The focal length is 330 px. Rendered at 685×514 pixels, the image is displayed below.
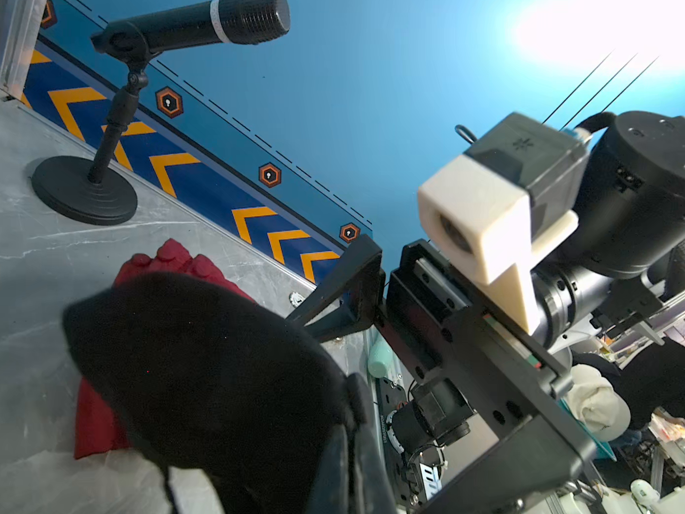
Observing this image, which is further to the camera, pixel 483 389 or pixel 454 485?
pixel 483 389

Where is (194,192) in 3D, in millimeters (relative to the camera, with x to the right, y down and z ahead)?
(-288, -118, 657)

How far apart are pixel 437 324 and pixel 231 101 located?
21.38 inches

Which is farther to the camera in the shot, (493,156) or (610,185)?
(610,185)

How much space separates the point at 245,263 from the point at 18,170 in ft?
1.013

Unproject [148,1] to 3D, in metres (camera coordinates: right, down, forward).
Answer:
(-0.288, -0.356, 0.501)

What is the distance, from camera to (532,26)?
521 mm

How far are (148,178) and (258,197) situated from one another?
20.4 cm

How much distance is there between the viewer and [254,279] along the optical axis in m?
0.582

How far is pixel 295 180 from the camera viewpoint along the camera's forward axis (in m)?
0.651

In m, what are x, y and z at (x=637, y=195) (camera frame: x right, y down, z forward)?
(0.131, -0.025, 0.142)

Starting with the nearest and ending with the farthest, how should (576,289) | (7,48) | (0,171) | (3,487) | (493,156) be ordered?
1. (493,156)
2. (576,289)
3. (3,487)
4. (0,171)
5. (7,48)

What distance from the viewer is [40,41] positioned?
0.525 metres

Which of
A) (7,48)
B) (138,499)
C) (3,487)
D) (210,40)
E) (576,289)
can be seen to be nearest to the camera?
(576,289)

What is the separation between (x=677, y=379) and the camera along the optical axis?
1.905 meters

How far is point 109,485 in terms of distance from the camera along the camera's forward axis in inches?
11.25

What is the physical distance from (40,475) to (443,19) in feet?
2.269

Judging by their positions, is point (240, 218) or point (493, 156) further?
point (240, 218)

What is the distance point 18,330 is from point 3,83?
0.448m

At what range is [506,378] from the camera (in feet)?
0.456

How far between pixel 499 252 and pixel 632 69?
70.3 cm

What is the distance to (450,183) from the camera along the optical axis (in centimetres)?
11.0

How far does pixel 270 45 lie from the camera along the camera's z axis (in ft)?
1.750
